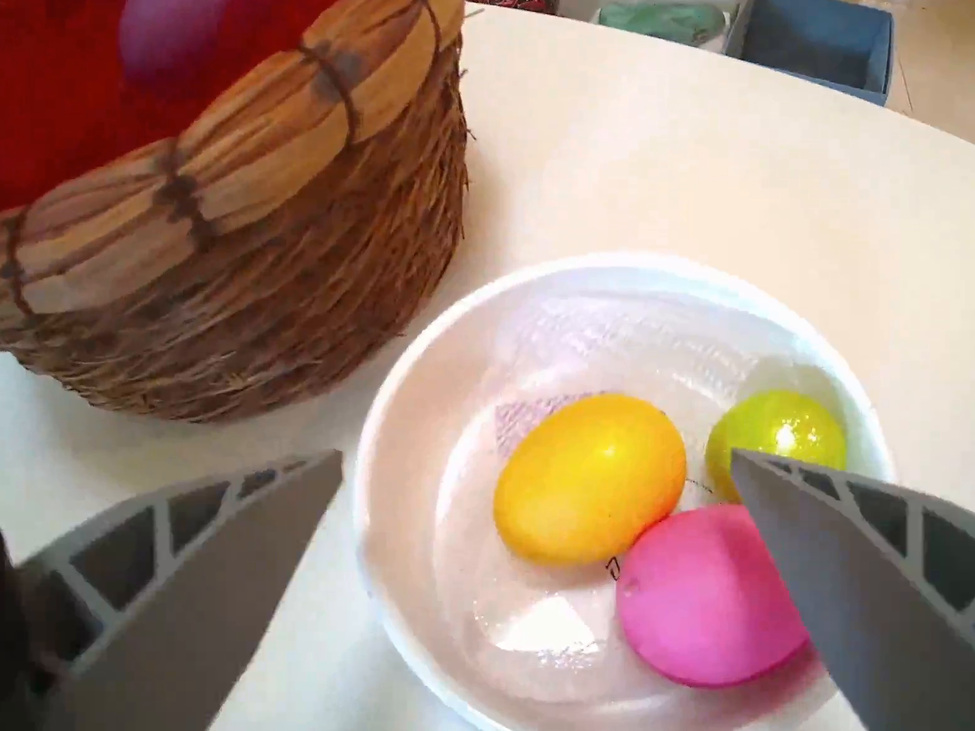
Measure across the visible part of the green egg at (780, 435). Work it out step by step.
True size ≈ 3.7 cm
Opposite edges: (706, 460), (837, 418)
Size in the image = √((837 − 706)² + (460 − 418)²) = 138 px
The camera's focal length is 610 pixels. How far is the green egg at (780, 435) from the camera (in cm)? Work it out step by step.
Depth = focal length × true size / size in the image = 610 × 3.7 / 138 = 16.4 cm
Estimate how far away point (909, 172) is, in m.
0.292
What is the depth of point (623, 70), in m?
0.359
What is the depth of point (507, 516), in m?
0.158
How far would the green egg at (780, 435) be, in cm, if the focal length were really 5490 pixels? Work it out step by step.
Depth = focal length × true size / size in the image = 5490 × 3.7 / 138 = 147.2 cm
